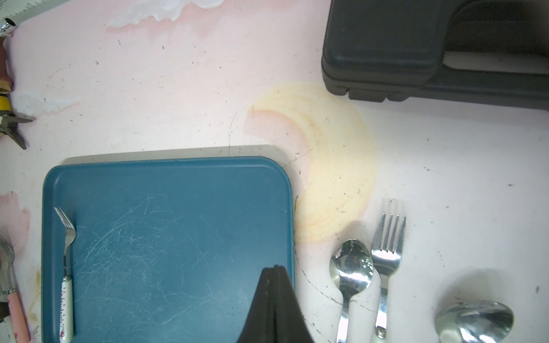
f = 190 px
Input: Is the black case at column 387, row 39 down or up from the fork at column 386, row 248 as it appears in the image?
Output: up
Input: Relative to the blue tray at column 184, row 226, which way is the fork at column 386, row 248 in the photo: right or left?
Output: right
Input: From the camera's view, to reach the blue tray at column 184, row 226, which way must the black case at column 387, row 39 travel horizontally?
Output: left
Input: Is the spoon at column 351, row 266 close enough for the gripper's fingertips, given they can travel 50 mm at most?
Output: No
